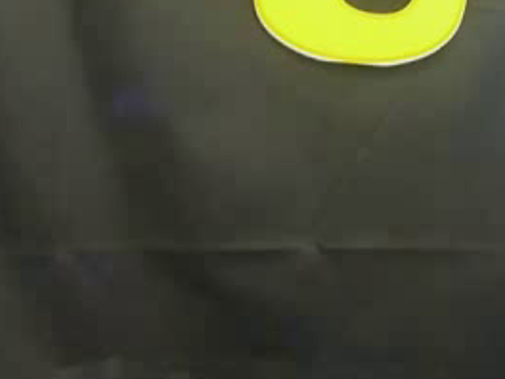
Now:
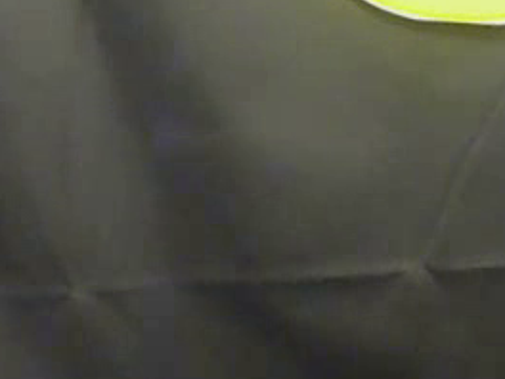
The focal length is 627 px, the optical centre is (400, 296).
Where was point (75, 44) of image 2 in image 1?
[68, 71]
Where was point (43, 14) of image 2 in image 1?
[44, 46]
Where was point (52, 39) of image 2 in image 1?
[51, 66]
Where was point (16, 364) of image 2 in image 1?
[10, 307]
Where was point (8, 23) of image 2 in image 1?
[18, 52]
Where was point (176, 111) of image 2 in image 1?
[140, 125]
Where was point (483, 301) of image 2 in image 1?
[355, 272]
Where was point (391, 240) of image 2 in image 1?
[289, 225]
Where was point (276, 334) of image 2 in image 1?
[202, 289]
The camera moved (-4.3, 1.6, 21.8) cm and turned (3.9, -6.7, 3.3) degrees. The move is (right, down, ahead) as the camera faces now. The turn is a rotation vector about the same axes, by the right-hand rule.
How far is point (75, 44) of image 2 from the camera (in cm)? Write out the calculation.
Match in image 1: (68, 71)
Lens distortion: too large to triangulate
Estimated depth ≈ 44.6 cm
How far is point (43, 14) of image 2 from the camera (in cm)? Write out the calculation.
Match in image 1: (44, 46)
Lens distortion: too large to triangulate
Estimated depth ≈ 42.3 cm
